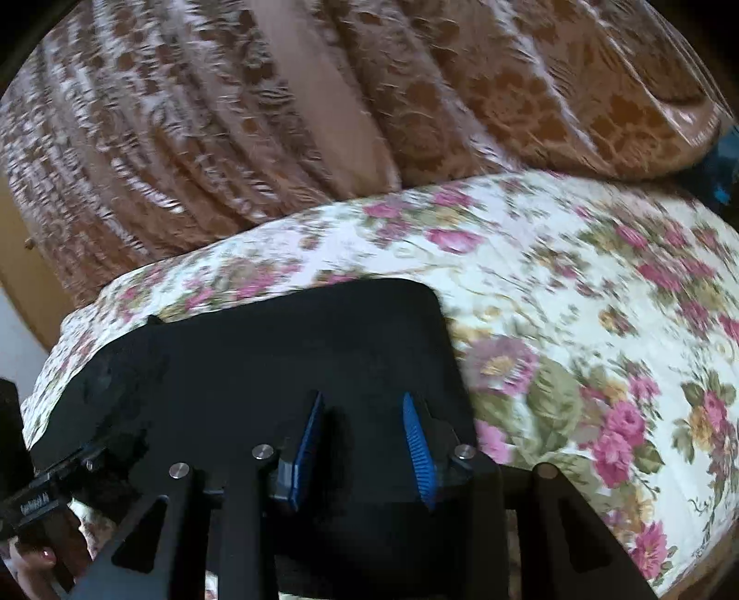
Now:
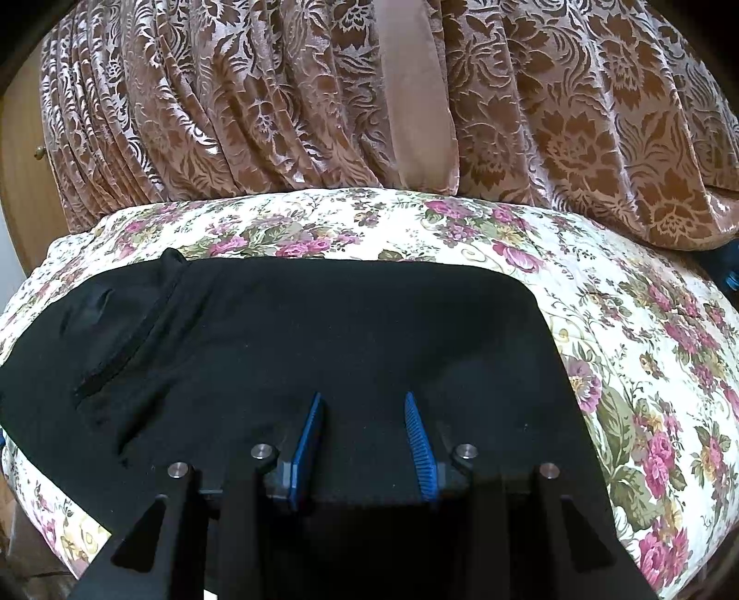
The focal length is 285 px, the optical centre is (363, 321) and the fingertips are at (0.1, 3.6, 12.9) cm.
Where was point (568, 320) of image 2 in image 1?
[500, 295]
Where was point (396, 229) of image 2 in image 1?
[335, 245]
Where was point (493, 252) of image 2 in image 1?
[427, 242]
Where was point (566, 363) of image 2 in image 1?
[492, 345]
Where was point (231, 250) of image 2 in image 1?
[201, 303]
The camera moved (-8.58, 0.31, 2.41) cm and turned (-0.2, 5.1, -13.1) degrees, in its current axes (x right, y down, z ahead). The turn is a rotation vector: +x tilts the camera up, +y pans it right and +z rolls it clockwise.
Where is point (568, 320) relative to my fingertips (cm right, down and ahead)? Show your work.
In image 1: (500, 295)
Lens distortion: too large to triangulate
Estimated depth ≈ 21.3 cm
Right of the camera ≈ 18.9 cm
Down from the camera ≈ -0.1 cm
From the fingertips = (right, down, depth) − fingertips = (18.9, -0.1, 21.3) − (0.1, 3.6, 12.9) = (18.8, -3.7, 8.4) cm
If I closed now, would that point be between the fingertips? no
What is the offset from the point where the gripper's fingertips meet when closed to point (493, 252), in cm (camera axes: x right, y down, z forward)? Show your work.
In image 1: (427, 242)
Lens distortion: too large to triangulate
Estimated depth ≈ 30.0 cm
Right of the camera ≈ 15.1 cm
Down from the camera ≈ -8.1 cm
From the fingertips = (right, down, depth) − fingertips = (15.1, -8.1, 30.0) − (0.1, 3.6, 12.9) = (15.0, -11.7, 17.1) cm
If I closed now, would that point be between the fingertips? no
